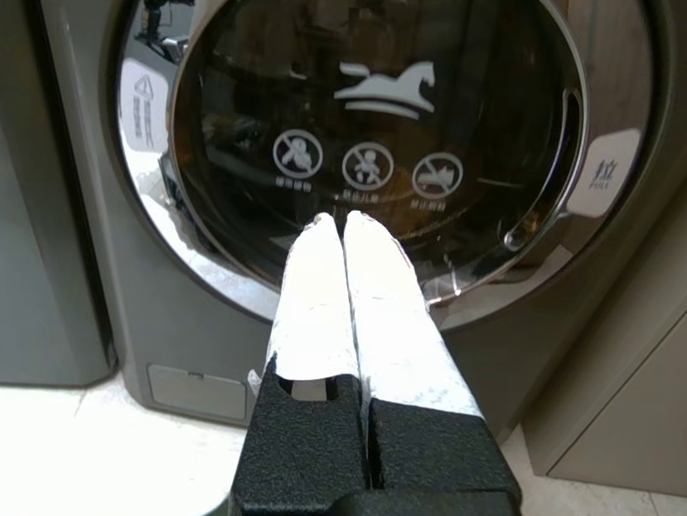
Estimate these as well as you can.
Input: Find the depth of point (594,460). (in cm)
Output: roughly 92.4 cm
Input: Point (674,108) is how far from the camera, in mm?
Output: roughly 534 mm
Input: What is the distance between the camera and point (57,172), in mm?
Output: roughly 653 mm
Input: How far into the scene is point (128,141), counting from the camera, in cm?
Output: roughly 56.0 cm
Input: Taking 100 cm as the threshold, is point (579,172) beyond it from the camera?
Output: nope
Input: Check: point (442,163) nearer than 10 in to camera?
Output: nope
